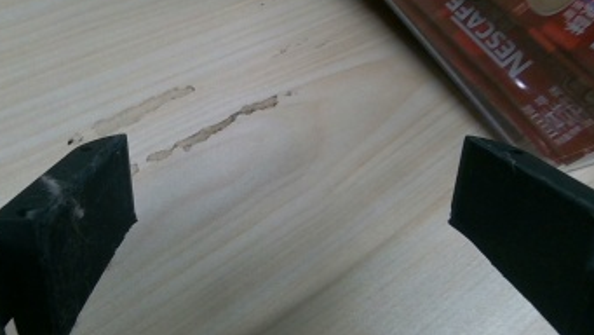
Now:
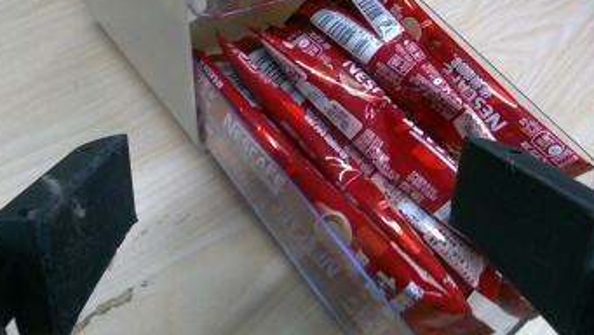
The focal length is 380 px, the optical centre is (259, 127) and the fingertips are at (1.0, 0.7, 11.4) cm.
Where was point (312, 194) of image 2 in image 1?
out of view
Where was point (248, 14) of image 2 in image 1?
out of view
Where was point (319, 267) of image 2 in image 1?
[500, 67]
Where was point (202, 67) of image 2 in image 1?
out of view
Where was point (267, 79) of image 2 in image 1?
out of view
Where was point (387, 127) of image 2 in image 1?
out of view
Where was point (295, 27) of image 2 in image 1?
out of view
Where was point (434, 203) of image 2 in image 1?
out of view
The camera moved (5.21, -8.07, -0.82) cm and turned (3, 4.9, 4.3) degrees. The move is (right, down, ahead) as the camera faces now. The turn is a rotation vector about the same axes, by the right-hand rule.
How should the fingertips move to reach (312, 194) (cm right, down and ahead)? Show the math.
In image 1: out of view, so can't triangulate
Estimated depth ≈ 13.7 cm
Right of the camera = (x − centre x) × depth / focal length = (312 − 259) × 13.7 / 380 = 1.9 cm
Down from the camera = (y − centre y) × depth / focal length = (194 − 127) × 13.7 / 380 = 2.4 cm
Offset = (right, down, depth) − fingertips = (1.9, 2.4, 13.7) − (1.0, 0.7, 11.4) = (0.9, 1.7, 2.3) cm
If I closed now, would that point be between the fingertips? no
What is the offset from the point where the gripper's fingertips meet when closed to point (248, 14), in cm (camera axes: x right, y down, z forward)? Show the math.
In image 1: out of view, so can't triangulate
Estimated depth ≈ 17.1 cm
Right of the camera = (x − centre x) × depth / focal length = (248 − 259) × 17.1 / 380 = -0.5 cm
Down from the camera = (y − centre y) × depth / focal length = (14 − 127) × 17.1 / 380 = -5.1 cm
Offset = (right, down, depth) − fingertips = (-0.5, -5.1, 17.1) − (1.0, 0.7, 11.4) = (-1.5, -5.8, 5.7) cm
If I closed now, would that point be between the fingertips? no
